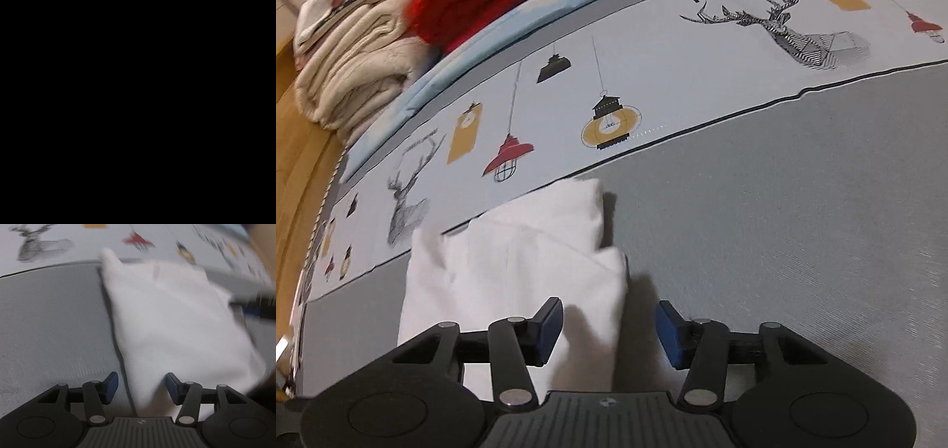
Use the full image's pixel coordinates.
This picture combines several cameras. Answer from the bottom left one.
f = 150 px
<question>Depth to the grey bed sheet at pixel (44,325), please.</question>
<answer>Approx. 19.7 cm.</answer>
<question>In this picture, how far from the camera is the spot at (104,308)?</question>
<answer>Approx. 23.8 cm.</answer>
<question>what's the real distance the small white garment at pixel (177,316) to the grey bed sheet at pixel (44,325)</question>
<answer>Approx. 19.8 cm.</answer>
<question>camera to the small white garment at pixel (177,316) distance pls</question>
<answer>Approx. 21.4 cm.</answer>
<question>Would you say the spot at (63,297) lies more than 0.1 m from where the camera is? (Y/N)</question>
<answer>Y.</answer>
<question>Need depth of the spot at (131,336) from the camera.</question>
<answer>Approx. 18.4 cm.</answer>
